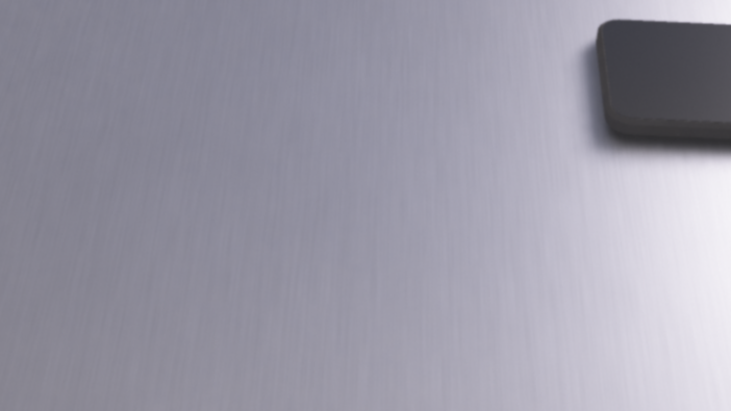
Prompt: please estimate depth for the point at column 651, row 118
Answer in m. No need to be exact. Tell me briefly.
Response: Roughly 0.57 m.

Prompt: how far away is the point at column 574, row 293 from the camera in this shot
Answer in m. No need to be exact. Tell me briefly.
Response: Close to 0.51 m.

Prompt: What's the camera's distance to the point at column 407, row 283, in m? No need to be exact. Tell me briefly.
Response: 0.51 m.

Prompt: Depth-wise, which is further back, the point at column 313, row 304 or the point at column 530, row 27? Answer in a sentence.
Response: The farther one is the point at column 530, row 27.

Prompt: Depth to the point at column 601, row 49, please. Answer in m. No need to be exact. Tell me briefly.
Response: Roughly 0.60 m from the viewpoint.

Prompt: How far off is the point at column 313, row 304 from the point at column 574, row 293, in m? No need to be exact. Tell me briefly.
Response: About 0.09 m, straight-line.

